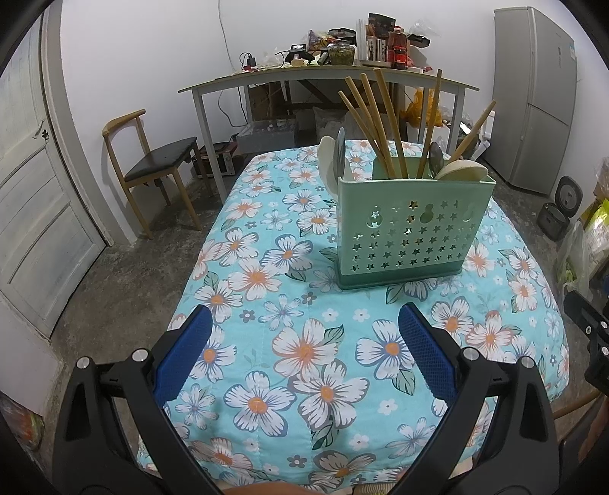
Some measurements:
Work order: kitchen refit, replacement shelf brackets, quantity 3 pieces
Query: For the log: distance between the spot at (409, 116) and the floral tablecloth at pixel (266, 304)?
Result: Around 178.1 cm.
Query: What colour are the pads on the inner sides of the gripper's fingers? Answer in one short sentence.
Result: The pads are dark blue.
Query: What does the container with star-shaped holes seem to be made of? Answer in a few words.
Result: It looks like plastic.
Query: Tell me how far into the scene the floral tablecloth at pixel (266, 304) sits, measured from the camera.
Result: Around 27.3 cm.
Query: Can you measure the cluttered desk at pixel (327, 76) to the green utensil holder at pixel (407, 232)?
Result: Around 75.4 cm.
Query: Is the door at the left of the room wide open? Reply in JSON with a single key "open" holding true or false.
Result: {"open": false}
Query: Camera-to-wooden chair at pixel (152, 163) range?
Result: Around 94.6 cm.
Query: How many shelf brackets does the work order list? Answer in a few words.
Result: 3 pieces
